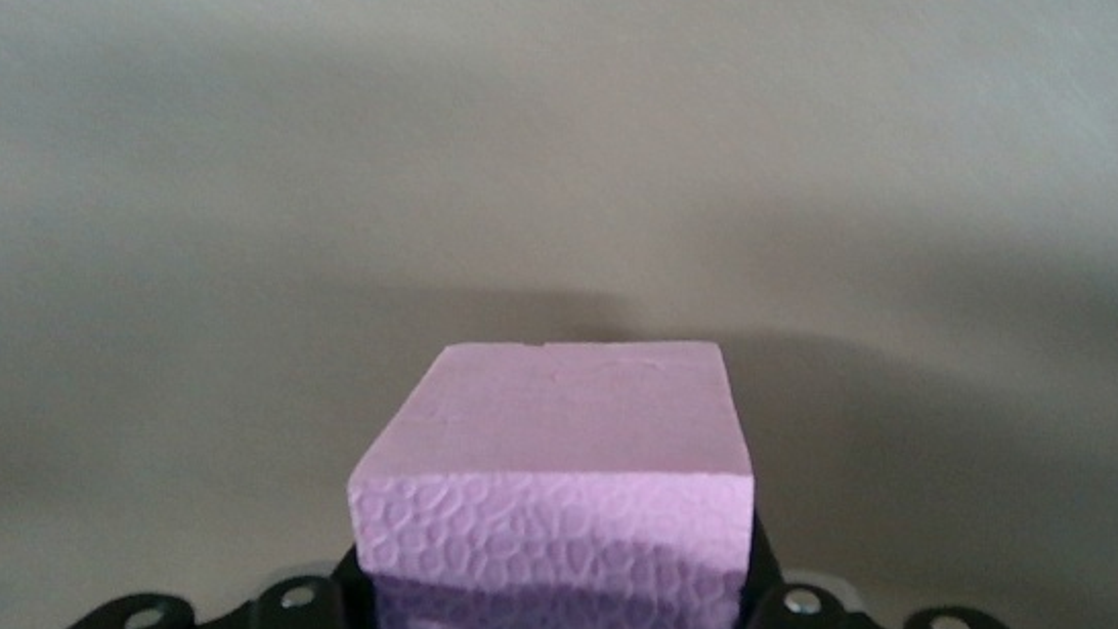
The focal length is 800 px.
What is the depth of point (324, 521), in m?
0.249
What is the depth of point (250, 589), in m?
0.256
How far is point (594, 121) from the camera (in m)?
0.217
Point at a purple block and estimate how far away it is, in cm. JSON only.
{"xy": [549, 500], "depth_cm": 11.4}
